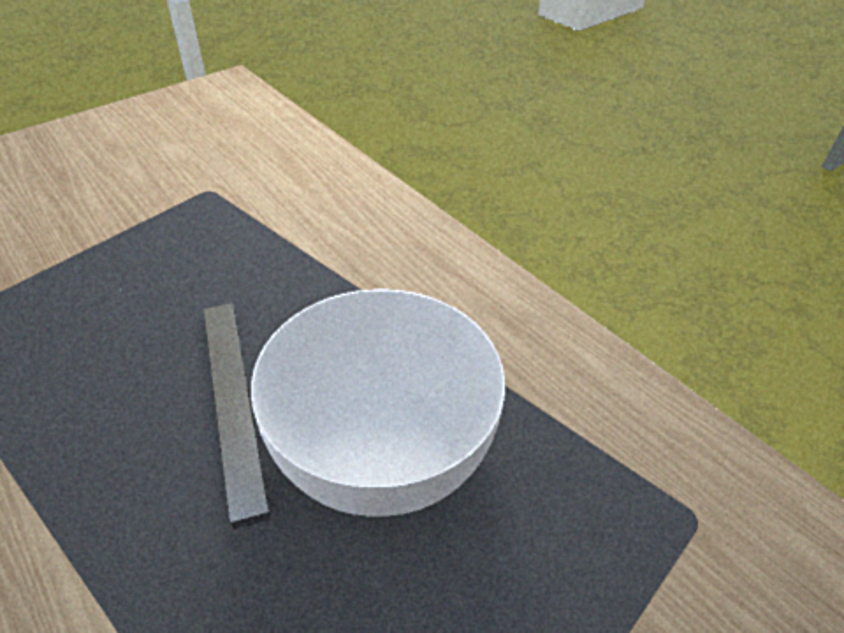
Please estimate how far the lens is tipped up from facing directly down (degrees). about 45°
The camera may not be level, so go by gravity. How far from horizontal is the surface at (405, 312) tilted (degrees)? about 85°
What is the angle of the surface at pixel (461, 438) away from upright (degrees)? about 42°
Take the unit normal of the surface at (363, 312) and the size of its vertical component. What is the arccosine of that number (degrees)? about 85°
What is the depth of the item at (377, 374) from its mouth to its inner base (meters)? about 0.072 m
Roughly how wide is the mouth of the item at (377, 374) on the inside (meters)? about 0.153 m
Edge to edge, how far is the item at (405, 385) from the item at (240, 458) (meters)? about 0.021 m
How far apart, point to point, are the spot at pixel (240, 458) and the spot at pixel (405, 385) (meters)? about 0.130 m
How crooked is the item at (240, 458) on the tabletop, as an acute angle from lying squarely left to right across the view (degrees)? about 71°
